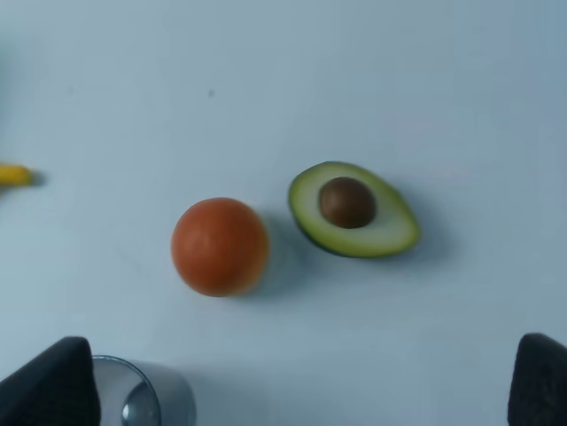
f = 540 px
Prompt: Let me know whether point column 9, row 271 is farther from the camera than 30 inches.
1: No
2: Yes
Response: 1: No

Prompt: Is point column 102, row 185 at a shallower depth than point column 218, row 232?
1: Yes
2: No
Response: 2: No

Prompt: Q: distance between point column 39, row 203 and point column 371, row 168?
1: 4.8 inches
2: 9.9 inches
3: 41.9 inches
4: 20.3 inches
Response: 2: 9.9 inches

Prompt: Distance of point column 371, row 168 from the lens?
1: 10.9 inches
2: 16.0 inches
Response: 2: 16.0 inches

